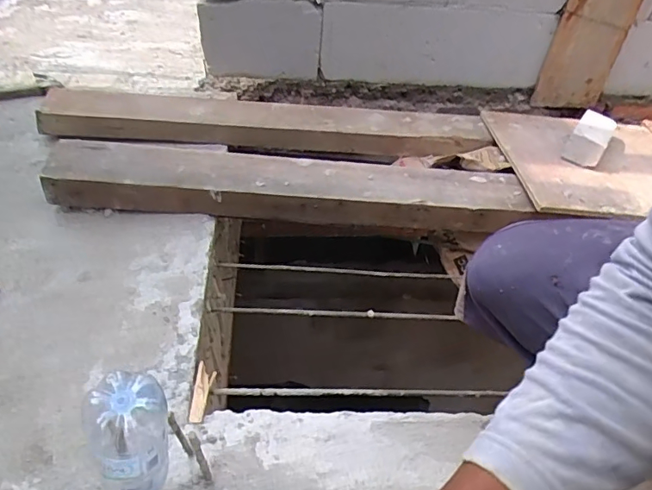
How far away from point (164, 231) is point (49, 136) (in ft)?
1.355

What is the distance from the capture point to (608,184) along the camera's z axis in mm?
1050

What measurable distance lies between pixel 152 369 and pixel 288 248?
99.1cm

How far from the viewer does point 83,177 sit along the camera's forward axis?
2.897 ft

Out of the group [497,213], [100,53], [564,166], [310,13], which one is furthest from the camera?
[100,53]

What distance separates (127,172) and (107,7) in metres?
1.181

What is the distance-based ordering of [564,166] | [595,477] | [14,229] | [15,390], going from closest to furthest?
1. [595,477]
2. [15,390]
3. [14,229]
4. [564,166]

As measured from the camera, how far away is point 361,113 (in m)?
1.170

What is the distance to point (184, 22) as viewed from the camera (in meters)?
1.703

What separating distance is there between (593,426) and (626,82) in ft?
4.599

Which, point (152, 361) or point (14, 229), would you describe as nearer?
point (152, 361)

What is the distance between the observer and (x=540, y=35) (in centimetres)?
148.9

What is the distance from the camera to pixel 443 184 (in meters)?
1.005

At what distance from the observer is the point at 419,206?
957 mm

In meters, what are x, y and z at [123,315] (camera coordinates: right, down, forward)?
(-0.307, 0.107, 0.763)

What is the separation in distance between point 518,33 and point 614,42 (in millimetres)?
265

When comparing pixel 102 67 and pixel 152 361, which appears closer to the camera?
pixel 152 361

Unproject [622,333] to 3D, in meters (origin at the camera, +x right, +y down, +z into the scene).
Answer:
(0.164, 0.049, 0.278)

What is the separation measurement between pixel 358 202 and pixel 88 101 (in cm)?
61.8

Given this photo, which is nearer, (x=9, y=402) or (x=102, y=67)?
(x=9, y=402)

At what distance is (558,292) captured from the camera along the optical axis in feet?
1.593

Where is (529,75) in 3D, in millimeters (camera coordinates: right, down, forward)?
(631, -525, 1558)

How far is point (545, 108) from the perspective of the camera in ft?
4.561
